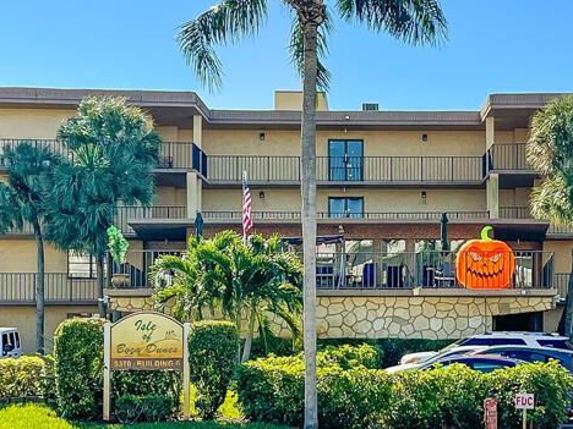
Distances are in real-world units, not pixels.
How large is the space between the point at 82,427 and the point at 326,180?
71.9 feet

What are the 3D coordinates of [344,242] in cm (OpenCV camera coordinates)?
(188, 90, 2998)

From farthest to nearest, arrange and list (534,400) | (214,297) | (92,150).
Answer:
(92,150) → (214,297) → (534,400)

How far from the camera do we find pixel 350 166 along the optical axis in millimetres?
40115

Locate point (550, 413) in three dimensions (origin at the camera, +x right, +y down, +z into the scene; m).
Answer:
(5.53, 4.20, 19.27)

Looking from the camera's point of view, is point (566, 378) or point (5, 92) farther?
point (5, 92)

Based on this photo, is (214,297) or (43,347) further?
(43,347)

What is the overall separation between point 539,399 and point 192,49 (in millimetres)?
10543

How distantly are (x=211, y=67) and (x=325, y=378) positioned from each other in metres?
7.15

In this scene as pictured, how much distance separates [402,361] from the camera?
2630cm

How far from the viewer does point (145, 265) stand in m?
35.9

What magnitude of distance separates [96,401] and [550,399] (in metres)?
9.67

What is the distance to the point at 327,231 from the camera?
32.0m

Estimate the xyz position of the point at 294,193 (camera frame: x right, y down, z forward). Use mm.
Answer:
(370, -898, 40196)

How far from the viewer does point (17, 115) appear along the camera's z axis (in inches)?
1567

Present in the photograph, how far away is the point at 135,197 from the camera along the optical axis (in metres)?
34.4

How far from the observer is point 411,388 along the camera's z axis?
1976 cm

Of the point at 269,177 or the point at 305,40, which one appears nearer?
the point at 305,40

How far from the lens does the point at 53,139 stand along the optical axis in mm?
39225

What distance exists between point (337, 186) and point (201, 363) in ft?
66.5

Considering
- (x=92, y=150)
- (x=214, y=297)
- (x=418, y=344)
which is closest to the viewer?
(x=214, y=297)

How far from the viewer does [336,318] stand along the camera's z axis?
29.5 meters

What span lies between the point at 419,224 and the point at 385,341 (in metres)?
4.25
